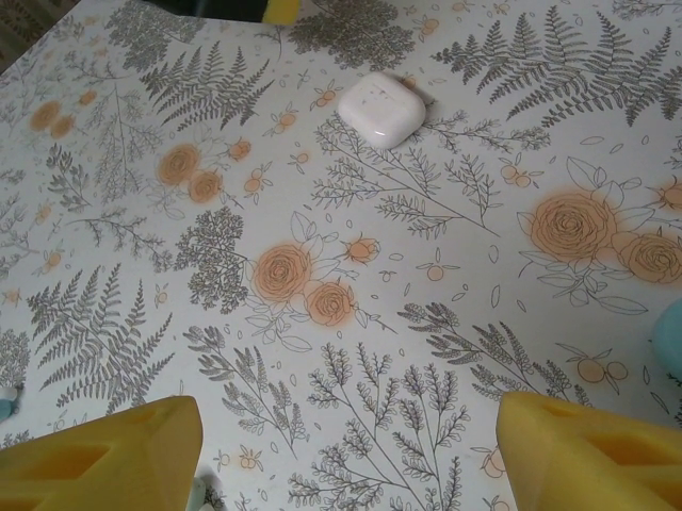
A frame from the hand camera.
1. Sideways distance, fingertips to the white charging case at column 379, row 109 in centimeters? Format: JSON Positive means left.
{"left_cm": -2.4}
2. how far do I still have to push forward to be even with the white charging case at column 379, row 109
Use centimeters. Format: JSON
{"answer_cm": 21.8}
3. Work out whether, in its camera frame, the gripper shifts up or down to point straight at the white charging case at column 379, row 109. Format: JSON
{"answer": "up"}
